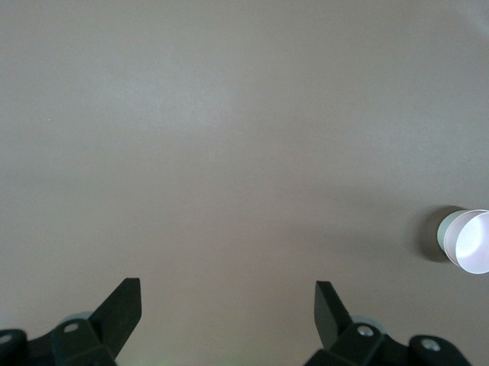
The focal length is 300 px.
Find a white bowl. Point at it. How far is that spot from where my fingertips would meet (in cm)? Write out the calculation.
Where the fingertips would meet: at (228, 298), depth ≈ 16.4 cm
White bowl: at (452, 237), depth ≈ 54.1 cm
Forward = object depth − fingertip depth = 54.1 − 16.4 = 37.7 cm
Right of the fingertips ≈ 38.9 cm
Down from the fingertips ≈ 3.2 cm
Straight-line distance = √(forward² + right² + down²) = √(37.7² + 38.9² + 3.2²) = 54.3 cm
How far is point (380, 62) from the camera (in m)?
0.559
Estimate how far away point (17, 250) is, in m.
0.667
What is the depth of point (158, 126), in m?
0.605
